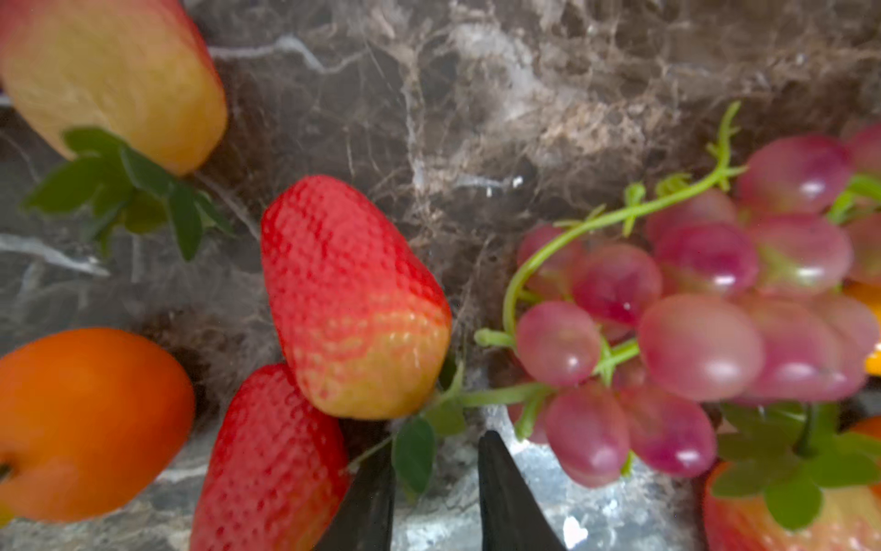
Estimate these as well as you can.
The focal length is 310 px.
The strawberry at (x=362, y=318) won't move. To reach it, does the green leaf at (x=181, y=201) go up or down in the image?

down

So, are my fingers currently right of the green leaf?

yes

Horizontal position check: is the green leaf right or left of the strawberry at (x=362, y=318) in the image?

left

